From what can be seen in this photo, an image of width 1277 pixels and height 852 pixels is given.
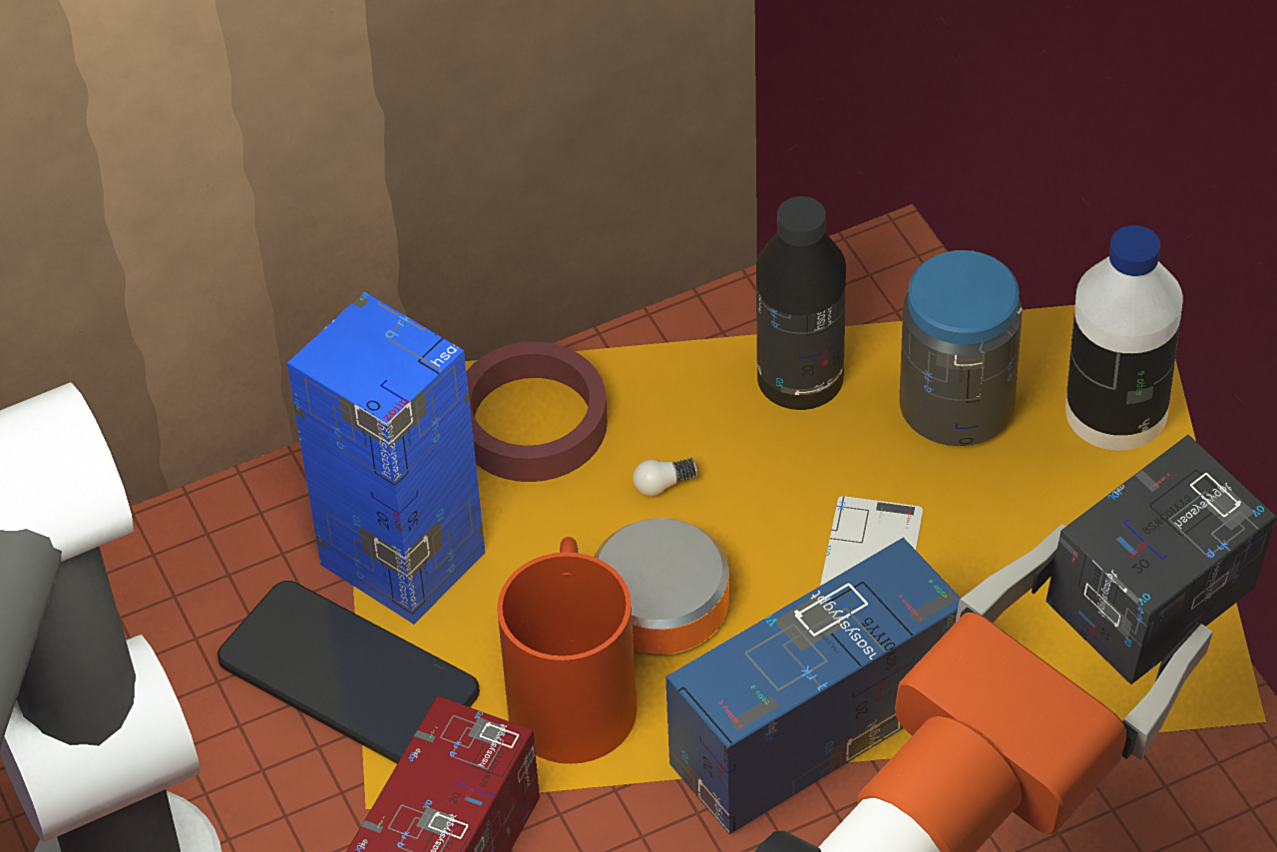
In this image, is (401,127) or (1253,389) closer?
(401,127)

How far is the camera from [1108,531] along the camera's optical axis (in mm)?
1962

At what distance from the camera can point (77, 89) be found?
7.734 feet

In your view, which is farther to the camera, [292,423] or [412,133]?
[292,423]

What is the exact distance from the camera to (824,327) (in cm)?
224.9

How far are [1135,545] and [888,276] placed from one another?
1.519 ft

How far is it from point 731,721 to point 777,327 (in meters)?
0.312

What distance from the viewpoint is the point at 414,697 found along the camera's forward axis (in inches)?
85.15

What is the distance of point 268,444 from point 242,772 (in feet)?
1.956

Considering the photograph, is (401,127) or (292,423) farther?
(292,423)

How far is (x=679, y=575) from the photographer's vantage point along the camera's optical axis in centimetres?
218.2

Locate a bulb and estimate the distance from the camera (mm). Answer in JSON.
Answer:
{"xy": [662, 475], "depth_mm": 2252}

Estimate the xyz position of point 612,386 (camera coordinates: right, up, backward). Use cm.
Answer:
(-1.7, 2.6, -232.4)

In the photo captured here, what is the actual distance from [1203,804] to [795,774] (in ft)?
0.791

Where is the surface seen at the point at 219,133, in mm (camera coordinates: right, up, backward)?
(-286, 200, -2446)

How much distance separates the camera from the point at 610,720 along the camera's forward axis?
2.118 m

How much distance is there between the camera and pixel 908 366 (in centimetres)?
224.8

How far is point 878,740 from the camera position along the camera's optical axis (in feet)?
7.012
